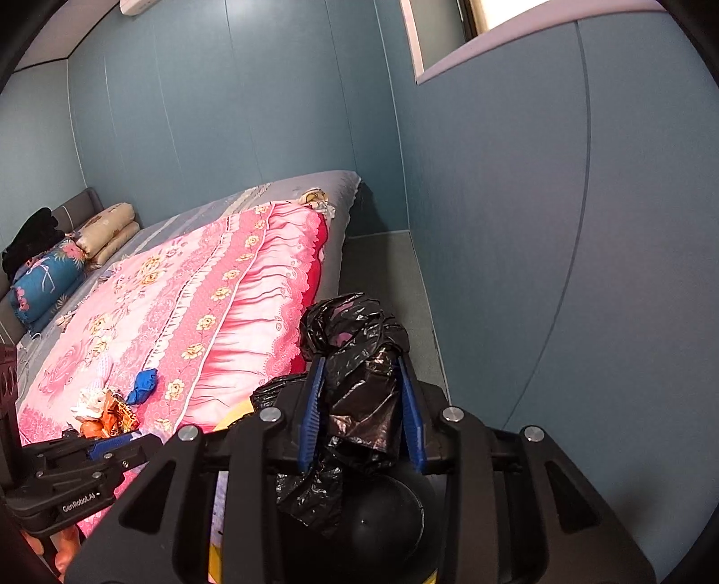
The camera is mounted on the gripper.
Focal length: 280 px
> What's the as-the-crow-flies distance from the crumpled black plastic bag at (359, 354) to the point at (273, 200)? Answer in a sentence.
Going straight from the crumpled black plastic bag at (359, 354) to the point at (273, 200) covers 48.8 inches.
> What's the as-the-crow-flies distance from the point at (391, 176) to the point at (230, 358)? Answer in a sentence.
Going straight from the point at (391, 176) to the point at (230, 358) covers 56.9 inches.
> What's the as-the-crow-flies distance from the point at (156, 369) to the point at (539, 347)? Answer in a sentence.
Going straight from the point at (156, 369) to the point at (539, 347) covers 24.0 inches.
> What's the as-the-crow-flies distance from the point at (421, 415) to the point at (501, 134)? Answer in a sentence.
Going straight from the point at (421, 415) to the point at (501, 134) covers 12.4 inches.
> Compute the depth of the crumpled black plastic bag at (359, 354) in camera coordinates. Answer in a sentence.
Seen from the camera, the crumpled black plastic bag at (359, 354) lies at a depth of 4.4 inches.
